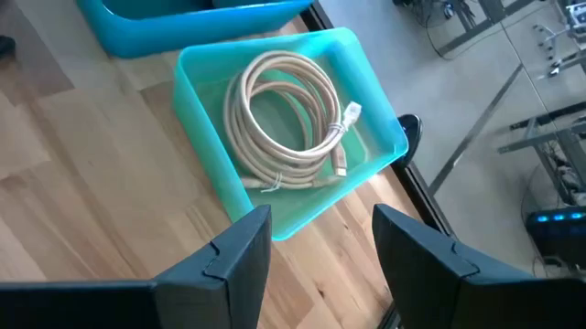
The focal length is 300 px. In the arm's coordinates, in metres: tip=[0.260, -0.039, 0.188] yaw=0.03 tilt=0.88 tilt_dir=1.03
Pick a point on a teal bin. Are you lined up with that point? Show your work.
Teal bin: at (211, 63)
Where the gripper would land, going straight down: (187, 248)
Error right in the picture ≈ -0.010 m (as if seen from straight overhead; perspective puts the point's pixel right of the landing spot)
Error up in the picture ≈ 0.175 m
Picture right, in the arm's axes = (cos(yaw), sin(yaw)) = (cos(0.03), sin(0.03)) = (1.000, 0.030)
Picture up, in the arm's axes = (-sin(yaw), cos(yaw)) = (-0.030, 1.000)
Move = error right × picture right + error up × picture up = -0.010 × (1.000, 0.030) + 0.175 × (-0.030, 1.000) = (-0.015, 0.175) m
Target = tip + move = (0.260, -0.039) + (-0.015, 0.175) = (0.245, 0.136) m
Length of the move = √((-0.015)² + 0.175²) = 0.176 m
Lined up (within 0.02 m)? 0.176 ≥ 0.02, so no
